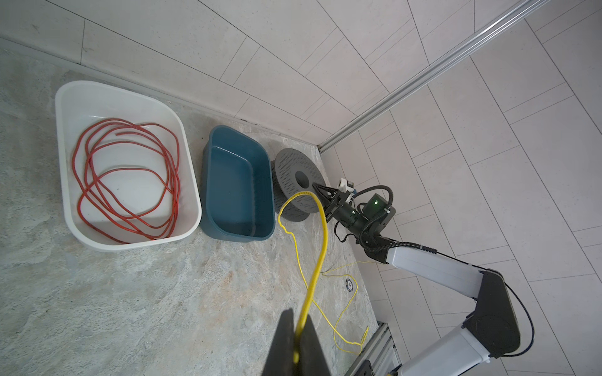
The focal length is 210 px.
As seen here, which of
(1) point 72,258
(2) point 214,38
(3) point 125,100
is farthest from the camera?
(2) point 214,38

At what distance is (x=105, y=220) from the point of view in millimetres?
316

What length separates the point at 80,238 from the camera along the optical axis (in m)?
0.244

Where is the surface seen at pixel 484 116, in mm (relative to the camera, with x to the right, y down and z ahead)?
(585, -238, 632)

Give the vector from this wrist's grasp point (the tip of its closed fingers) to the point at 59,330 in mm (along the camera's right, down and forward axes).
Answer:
(-277, 94, 156)

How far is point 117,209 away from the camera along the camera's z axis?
0.332 meters

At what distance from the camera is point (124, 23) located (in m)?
0.357

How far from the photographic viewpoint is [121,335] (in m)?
0.286

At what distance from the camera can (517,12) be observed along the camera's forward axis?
22.44 inches

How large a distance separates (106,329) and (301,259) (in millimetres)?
424

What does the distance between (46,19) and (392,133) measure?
897 millimetres

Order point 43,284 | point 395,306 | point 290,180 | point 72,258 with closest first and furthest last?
point 43,284 → point 72,258 → point 290,180 → point 395,306

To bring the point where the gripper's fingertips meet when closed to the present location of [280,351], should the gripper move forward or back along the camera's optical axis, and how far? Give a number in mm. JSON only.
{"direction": "back", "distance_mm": 27}

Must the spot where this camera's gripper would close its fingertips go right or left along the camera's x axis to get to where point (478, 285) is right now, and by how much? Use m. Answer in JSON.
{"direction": "right", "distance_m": 0.354}

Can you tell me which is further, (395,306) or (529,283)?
(395,306)

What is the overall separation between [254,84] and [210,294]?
0.483 meters

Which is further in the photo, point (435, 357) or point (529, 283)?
point (529, 283)

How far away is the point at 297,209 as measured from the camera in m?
0.569

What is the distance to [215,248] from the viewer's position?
1.401 ft

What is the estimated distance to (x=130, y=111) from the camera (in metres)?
0.373

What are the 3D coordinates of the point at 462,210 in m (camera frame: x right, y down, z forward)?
(0.551, 0.030, 0.668)

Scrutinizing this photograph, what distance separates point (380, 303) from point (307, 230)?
44.8 cm

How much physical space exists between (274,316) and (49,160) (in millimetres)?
462

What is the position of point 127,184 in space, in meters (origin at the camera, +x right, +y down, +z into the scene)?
(-0.274, -0.026, 0.353)

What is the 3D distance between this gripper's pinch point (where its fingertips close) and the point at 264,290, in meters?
0.410

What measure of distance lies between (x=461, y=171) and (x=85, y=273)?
92.7cm

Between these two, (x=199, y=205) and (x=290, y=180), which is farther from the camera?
(x=290, y=180)
